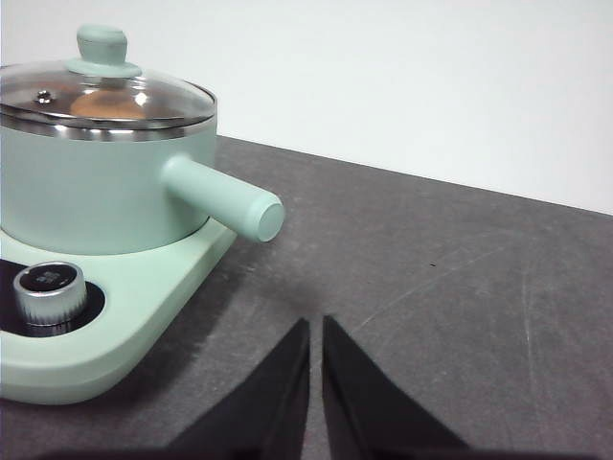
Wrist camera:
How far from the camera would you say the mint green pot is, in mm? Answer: roughly 261 millimetres
